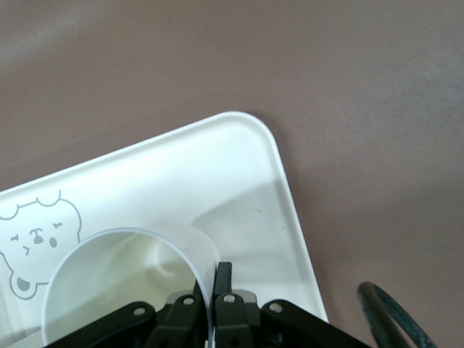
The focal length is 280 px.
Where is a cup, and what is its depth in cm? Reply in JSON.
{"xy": [121, 266], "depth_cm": 16.1}
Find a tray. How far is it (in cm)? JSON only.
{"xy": [210, 175], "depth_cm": 22.3}
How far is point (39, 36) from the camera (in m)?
0.253
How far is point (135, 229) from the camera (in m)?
0.123
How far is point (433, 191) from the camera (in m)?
0.190
